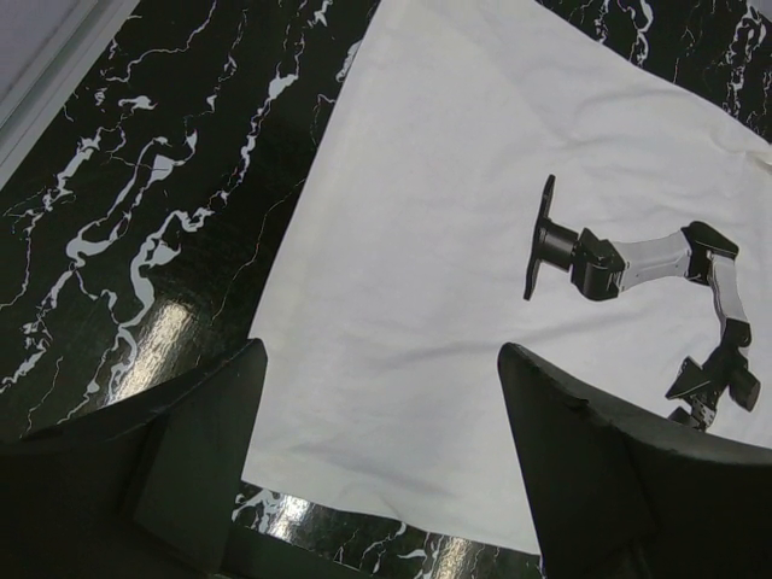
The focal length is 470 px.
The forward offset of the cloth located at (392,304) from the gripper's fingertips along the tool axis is 15 centimetres.
